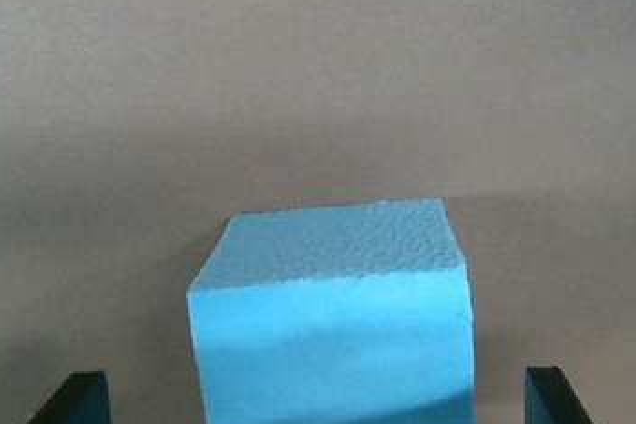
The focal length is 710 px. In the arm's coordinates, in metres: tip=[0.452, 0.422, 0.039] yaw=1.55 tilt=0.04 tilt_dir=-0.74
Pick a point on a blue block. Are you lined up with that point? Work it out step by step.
Blue block: at (338, 386)
Spot straight below the gripper: (318, 382)
Offset right in the picture ≈ 0.007 m
Offset up in the picture ≈ 0.013 m
Picture right, in the arm's axes = (cos(yaw), sin(yaw)) = (cos(1.55), sin(1.55)) = (0.021, 1.000)
Picture up, in the arm's axes = (-sin(yaw), cos(yaw)) = (-1.000, 0.021)
Move = offset right * picture right + offset up * picture up = 0.007 * (0.021, 1.000) + 0.013 * (-1.000, 0.021) = (-0.013, 0.007) m
New position = tip + move = (0.452, 0.422) + (-0.013, 0.007) = (0.439, 0.429) m
Length of the move = sqrt((-0.013)^2 + 0.007^2) = 0.015 m
Lined up (within 0.02 m)? 0.015 < 0.02, so yes
